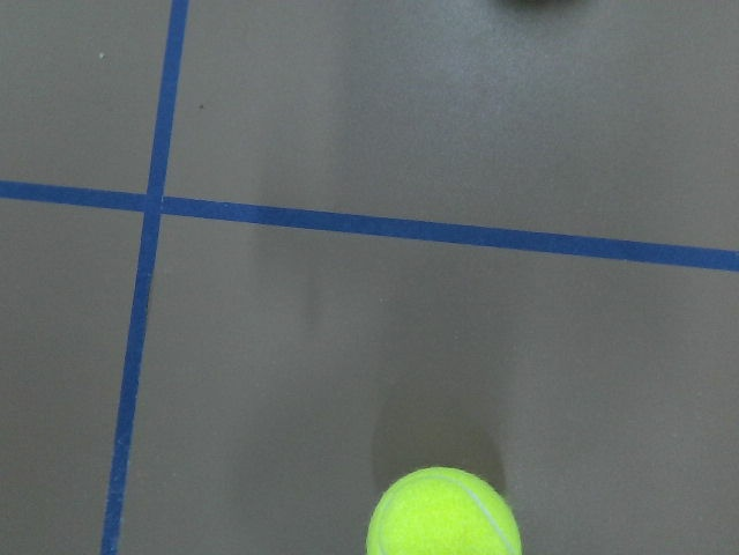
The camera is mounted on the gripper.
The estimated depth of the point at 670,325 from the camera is 27 centimetres.
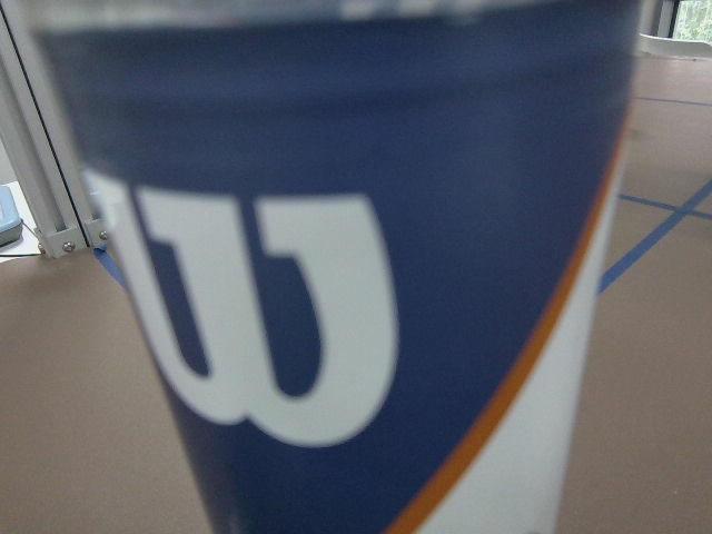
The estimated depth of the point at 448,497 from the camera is 11 centimetres.
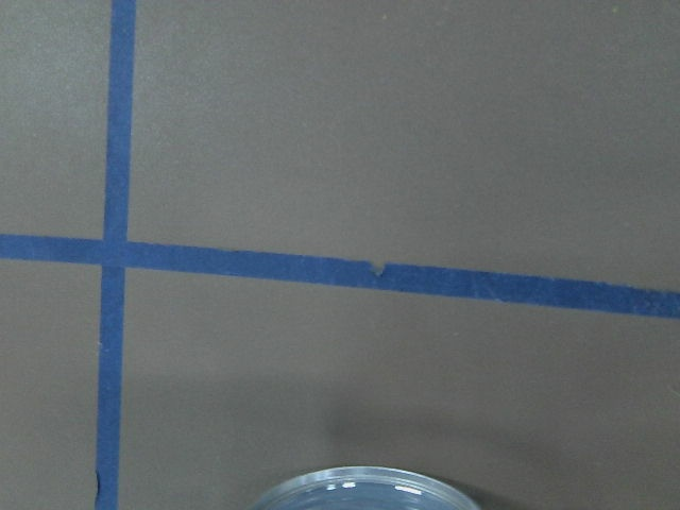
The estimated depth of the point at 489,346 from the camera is 17 centimetres.
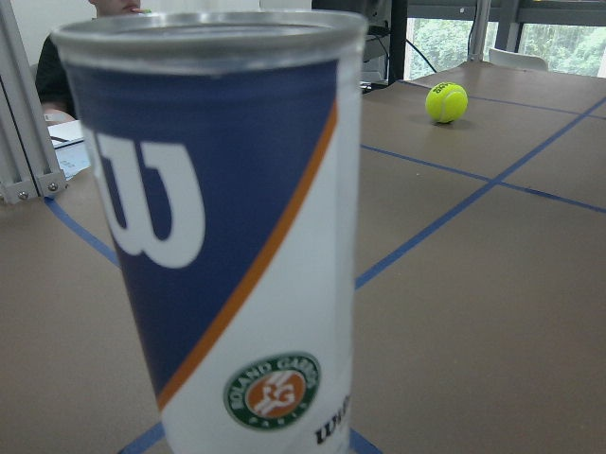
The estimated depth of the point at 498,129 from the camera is 72 centimetres.
